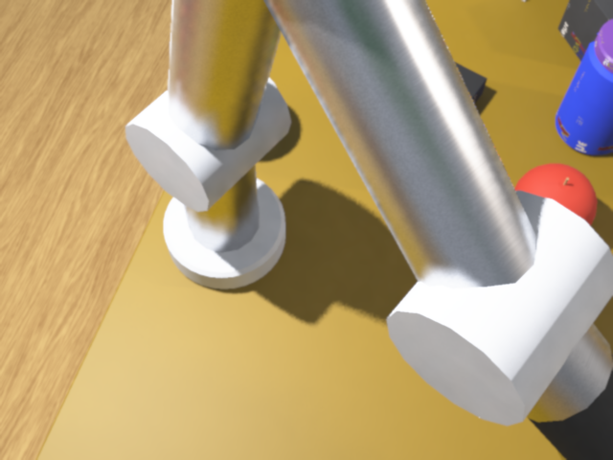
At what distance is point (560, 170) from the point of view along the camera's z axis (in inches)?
30.99

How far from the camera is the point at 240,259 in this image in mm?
780

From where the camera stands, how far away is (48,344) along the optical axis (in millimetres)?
1511

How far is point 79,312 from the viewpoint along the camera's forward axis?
1.542m

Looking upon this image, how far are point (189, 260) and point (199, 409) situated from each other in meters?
0.144

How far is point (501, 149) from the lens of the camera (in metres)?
0.888

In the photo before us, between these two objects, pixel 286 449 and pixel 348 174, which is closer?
pixel 286 449

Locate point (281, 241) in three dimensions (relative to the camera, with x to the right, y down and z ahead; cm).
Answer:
(-2.5, 1.2, 79.6)

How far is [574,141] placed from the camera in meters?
0.874

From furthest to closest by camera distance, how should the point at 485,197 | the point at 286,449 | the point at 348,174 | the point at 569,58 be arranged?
the point at 569,58 → the point at 348,174 → the point at 286,449 → the point at 485,197

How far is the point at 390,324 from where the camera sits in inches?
18.41

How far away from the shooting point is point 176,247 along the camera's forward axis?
786mm

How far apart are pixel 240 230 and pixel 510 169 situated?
319 mm

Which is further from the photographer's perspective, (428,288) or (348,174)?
(348,174)

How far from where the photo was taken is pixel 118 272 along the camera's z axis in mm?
1584

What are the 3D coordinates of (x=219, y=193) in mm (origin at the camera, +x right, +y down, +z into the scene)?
(-70, -30, 642)

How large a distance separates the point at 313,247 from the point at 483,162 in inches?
16.89

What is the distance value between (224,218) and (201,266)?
0.238ft

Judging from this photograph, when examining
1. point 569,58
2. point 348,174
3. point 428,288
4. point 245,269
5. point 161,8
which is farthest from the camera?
point 161,8

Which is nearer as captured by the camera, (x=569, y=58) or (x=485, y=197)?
(x=485, y=197)

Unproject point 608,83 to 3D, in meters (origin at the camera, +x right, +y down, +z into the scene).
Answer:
(0.298, -0.144, 0.784)

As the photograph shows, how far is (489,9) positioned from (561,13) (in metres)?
0.089

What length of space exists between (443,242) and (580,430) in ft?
0.536
